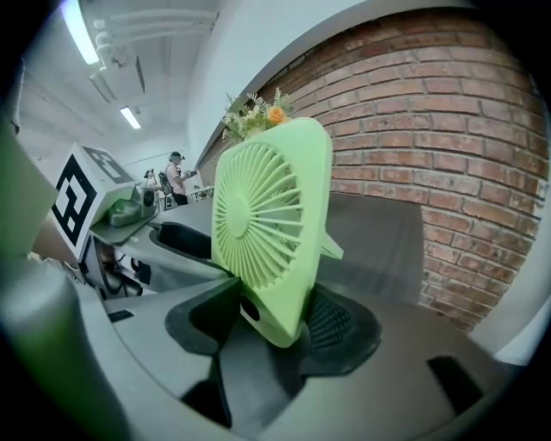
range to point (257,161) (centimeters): 9
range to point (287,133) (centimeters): 7
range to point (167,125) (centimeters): 291
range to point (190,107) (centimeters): 210
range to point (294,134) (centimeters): 7
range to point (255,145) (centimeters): 9
